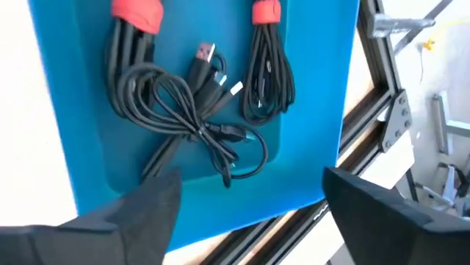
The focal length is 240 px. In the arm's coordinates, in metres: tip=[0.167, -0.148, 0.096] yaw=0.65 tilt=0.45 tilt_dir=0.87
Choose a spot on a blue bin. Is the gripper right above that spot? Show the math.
Blue bin: at (308, 110)
Spot straight below the gripper: (203, 134)
Error right in the image: about 0.095 m
Error up in the image: about 0.012 m
Image right, in the arm's axes = (cos(yaw), sin(yaw)) = (cos(0.65), sin(0.65)) = (0.796, 0.605)
Image up, in the arm's axes = (-sin(yaw), cos(yaw)) = (-0.605, 0.796)
Move = error right * image right + error up * image up = 0.095 * (0.796, 0.605) + 0.012 * (-0.605, 0.796) = (0.068, 0.067) m
Target = tip + move = (0.167, -0.148) + (0.068, 0.067) = (0.235, -0.081) m
Distance to move = sqrt(0.068^2 + 0.067^2) = 0.095 m
Lined up (within 0.02 m)? 0.095 >= 0.02, so no
